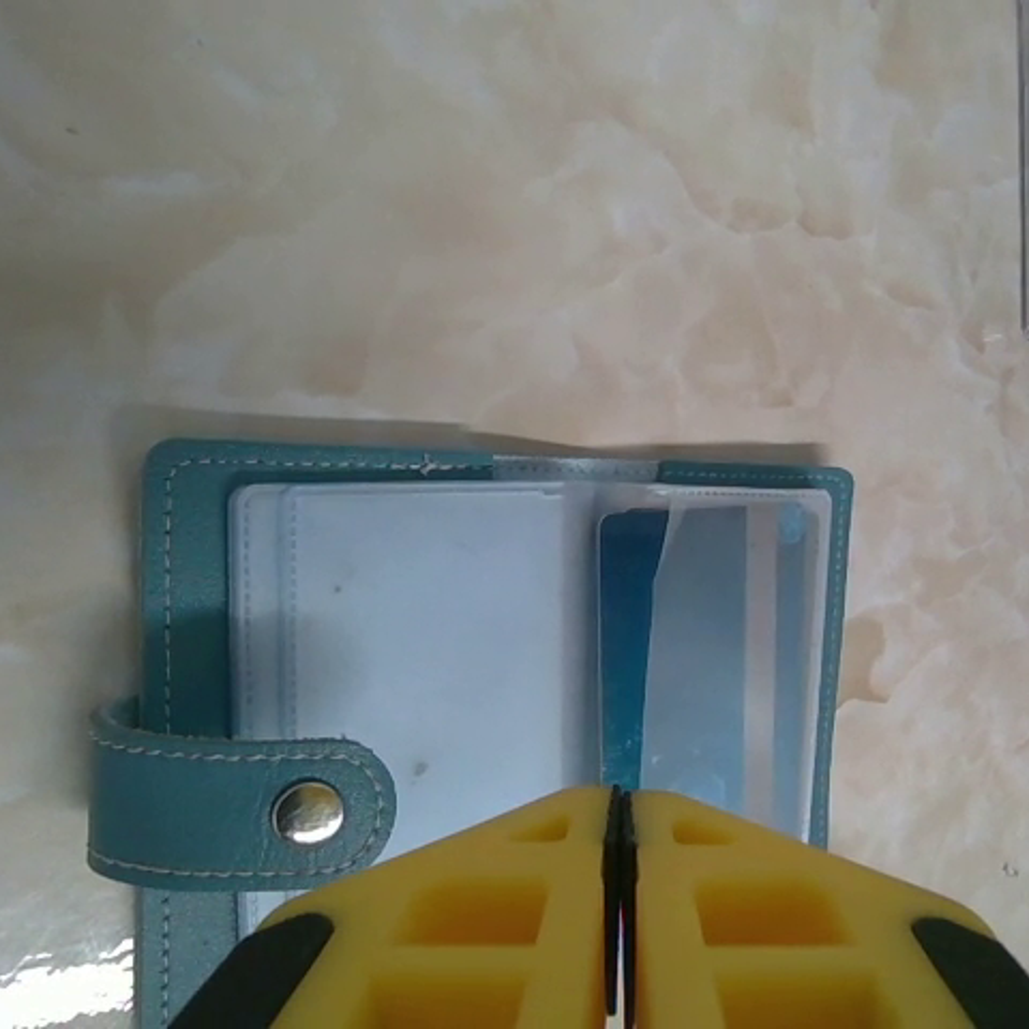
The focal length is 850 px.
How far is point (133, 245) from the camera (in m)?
0.128
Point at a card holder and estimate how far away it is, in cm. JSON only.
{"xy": [376, 622], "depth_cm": 14.5}
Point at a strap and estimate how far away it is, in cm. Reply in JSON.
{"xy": [181, 819], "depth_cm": 11.6}
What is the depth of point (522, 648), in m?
0.161
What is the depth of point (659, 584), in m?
0.177
